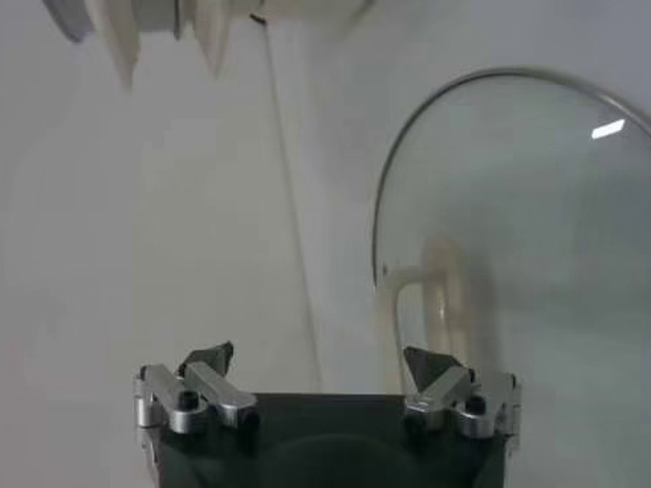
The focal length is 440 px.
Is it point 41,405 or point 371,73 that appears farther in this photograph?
point 41,405

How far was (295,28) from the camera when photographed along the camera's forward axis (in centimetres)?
49.6

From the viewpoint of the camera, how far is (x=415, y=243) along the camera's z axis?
13.58 inches

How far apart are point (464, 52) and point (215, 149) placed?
0.426m

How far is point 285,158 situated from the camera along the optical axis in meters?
0.625

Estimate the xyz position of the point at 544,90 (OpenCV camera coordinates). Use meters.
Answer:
(0.105, -0.074, 0.215)

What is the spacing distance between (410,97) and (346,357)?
331 millimetres

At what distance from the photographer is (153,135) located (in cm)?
58.5

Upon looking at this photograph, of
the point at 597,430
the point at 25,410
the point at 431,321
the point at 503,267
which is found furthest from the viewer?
the point at 25,410

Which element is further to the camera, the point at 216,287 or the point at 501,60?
the point at 216,287

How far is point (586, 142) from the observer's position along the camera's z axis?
20.0cm

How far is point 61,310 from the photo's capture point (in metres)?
0.558

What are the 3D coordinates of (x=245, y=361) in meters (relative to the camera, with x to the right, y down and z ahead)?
(-0.117, 0.171, 0.630)

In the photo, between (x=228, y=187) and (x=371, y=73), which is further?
(x=228, y=187)

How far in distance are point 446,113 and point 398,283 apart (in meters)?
0.153

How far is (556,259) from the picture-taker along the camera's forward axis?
22.7 centimetres

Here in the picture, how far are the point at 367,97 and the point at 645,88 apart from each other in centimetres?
22.1

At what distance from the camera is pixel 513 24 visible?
224 millimetres

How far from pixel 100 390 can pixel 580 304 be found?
0.584 metres

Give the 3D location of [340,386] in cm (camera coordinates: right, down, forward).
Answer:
(1.9, 18.8, 57.7)

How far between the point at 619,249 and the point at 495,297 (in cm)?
8.7

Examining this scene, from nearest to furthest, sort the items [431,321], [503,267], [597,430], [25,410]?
1. [597,430]
2. [503,267]
3. [431,321]
4. [25,410]

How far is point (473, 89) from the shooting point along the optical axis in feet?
0.841
